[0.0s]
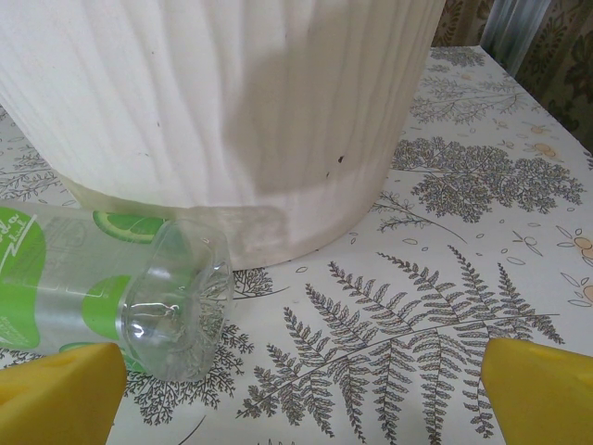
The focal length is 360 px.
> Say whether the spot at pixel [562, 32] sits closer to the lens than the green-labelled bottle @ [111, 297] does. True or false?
false
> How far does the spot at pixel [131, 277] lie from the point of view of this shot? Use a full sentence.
The camera is separated from the spot at pixel [131, 277] by 13.0 centimeters.
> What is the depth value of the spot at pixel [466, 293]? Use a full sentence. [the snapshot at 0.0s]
The camera's distance to the spot at pixel [466, 293] comes out to 19.2 centimeters.
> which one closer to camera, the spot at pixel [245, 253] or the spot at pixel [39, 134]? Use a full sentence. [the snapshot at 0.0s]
Of the spot at pixel [245, 253] and the spot at pixel [39, 134], the one in front from the camera's view is the spot at pixel [39, 134].
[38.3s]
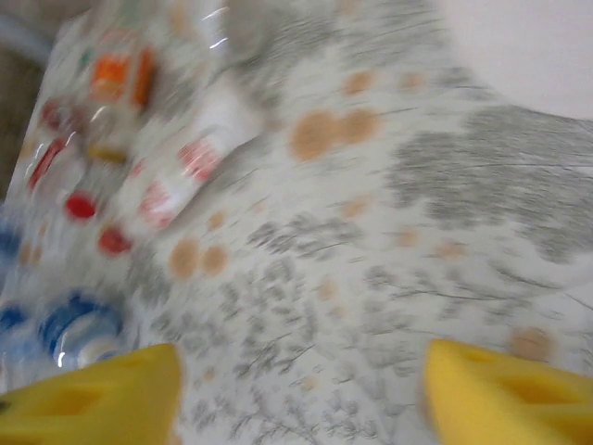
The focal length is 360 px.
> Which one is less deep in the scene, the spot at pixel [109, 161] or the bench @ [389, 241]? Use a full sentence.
Weighing the spot at pixel [109, 161] against the bench @ [389, 241] for camera distance, the nearer is the bench @ [389, 241].
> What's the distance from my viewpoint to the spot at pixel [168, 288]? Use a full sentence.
Seen from the camera, the spot at pixel [168, 288] lies at a depth of 35.8 centimeters.
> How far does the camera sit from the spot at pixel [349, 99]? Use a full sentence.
The depth of the spot at pixel [349, 99] is 29.6 centimeters.
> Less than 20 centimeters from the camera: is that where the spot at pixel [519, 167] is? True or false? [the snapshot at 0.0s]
false
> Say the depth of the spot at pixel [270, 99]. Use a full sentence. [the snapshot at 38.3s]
The camera is separated from the spot at pixel [270, 99] by 34.3 centimeters.
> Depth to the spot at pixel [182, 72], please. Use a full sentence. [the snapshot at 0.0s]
The camera's distance to the spot at pixel [182, 72] comes out to 10.4 centimeters.
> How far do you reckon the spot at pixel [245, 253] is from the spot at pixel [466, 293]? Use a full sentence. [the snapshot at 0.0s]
The real-world distance between the spot at pixel [245, 253] and the spot at pixel [466, 293] is approximately 11.9 centimeters.
